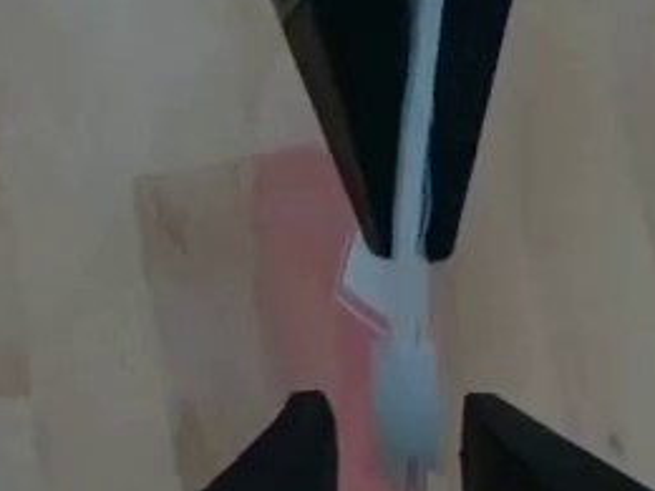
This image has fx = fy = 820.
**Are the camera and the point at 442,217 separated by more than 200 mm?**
Nope

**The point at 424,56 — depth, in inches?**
Approx. 4.1 in

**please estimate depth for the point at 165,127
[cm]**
Approx. 28.4 cm

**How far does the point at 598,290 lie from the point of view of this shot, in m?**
Approx. 0.284 m

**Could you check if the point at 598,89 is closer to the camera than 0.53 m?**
Yep

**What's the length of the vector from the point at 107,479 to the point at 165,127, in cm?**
Approx. 12.0 cm

